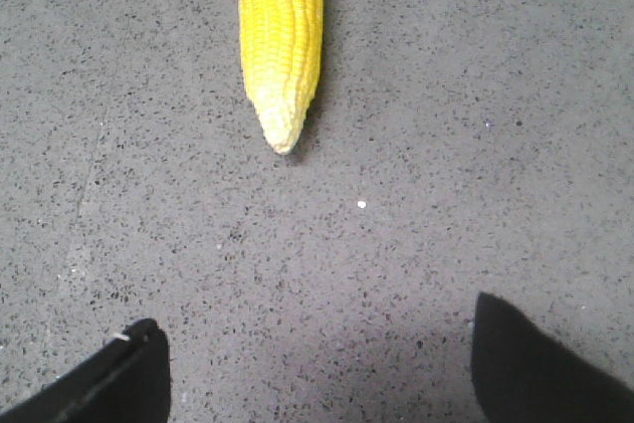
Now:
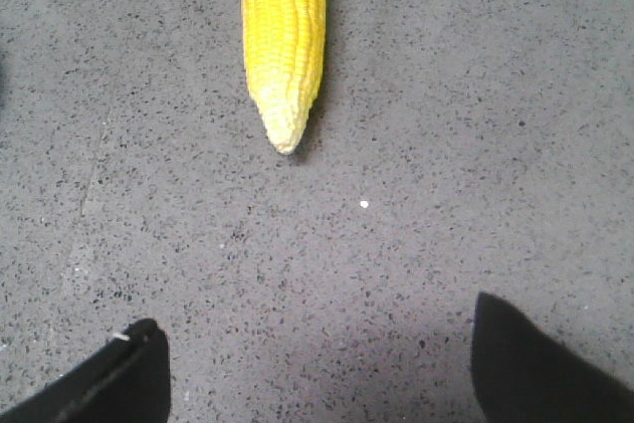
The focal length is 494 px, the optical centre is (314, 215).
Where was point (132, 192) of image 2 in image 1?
[129, 193]
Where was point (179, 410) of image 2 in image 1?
[176, 411]
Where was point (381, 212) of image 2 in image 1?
[378, 212]
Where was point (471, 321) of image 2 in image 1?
[469, 321]
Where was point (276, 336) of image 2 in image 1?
[274, 336]
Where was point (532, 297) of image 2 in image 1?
[529, 297]
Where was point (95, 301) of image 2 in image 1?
[92, 303]
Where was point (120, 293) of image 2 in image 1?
[116, 294]
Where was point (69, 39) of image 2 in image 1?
[66, 40]
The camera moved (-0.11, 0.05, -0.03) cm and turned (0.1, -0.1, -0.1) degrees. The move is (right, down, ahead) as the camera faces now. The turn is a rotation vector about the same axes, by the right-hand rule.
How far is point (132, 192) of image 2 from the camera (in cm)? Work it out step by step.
Match in image 1: (129, 193)
Lens distortion: small
Corrected for the turn = (129, 193) rotated by (-0.1, 0.1, 0.1) degrees = (130, 194)
Disparity in x = 130 − 132 = -2 px, too small to triangulate
Estimated depth ≈ 26.9 cm
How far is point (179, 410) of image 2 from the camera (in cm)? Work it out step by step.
Match in image 1: (176, 411)
Lens distortion: small
Corrected for the turn = (176, 411) rotated by (-0.1, 0.1, 0.1) degrees = (176, 412)
Disparity in x = 176 − 179 = -3 px, too small to triangulate
Estimated depth ≈ 22.0 cm
